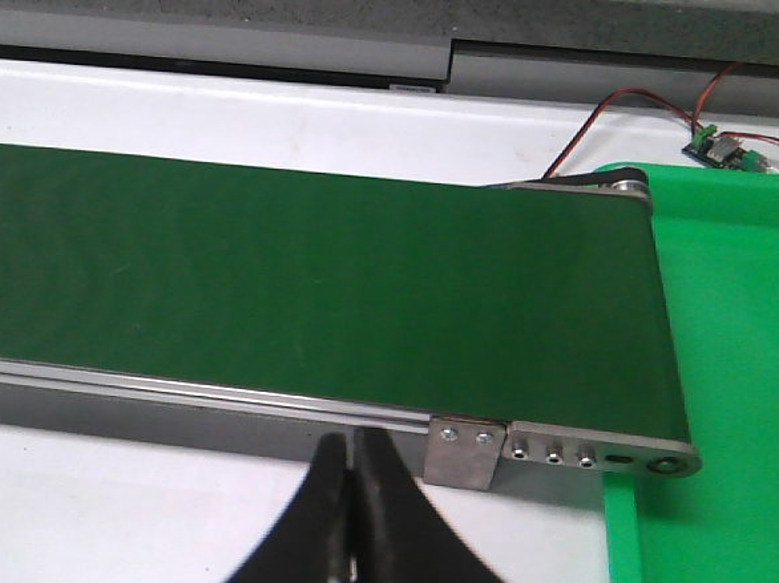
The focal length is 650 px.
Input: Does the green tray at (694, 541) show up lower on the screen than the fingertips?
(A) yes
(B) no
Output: A
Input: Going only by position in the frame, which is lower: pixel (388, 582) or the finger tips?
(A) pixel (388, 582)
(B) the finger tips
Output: A
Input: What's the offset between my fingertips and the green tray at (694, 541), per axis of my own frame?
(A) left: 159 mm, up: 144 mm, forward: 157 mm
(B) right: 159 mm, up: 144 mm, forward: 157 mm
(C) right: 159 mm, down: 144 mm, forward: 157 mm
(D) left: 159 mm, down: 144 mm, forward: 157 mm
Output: C
